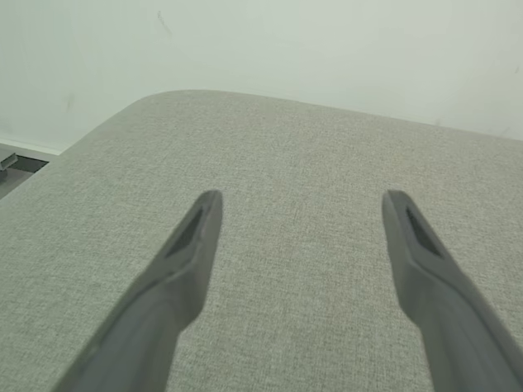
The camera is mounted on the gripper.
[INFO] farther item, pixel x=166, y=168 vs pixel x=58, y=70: Pixel x=58, y=70
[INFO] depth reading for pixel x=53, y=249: 0.265 meters
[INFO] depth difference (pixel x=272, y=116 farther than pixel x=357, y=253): 0.153 meters
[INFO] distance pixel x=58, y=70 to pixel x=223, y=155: 0.506 meters
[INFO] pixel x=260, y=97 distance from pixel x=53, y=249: 0.279 meters
